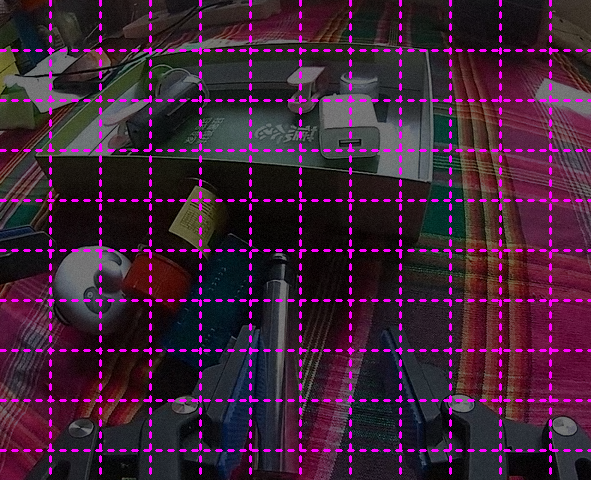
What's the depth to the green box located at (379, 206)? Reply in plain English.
Somewhere near 14.8 centimeters.
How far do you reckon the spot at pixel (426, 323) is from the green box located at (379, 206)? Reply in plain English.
Best guess: 5.3 centimeters.
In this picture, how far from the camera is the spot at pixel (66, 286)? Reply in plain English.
Estimated at 13.0 centimeters.
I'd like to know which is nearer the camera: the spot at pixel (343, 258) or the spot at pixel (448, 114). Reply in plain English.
The spot at pixel (343, 258), it seems.
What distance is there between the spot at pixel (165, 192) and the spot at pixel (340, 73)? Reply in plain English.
That's roughly 15.7 centimeters.
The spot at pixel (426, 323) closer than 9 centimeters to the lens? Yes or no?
No.
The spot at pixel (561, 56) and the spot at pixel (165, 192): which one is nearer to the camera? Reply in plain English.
Looks like the spot at pixel (165, 192).
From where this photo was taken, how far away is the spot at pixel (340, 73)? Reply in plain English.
Its depth is about 24.6 centimeters.
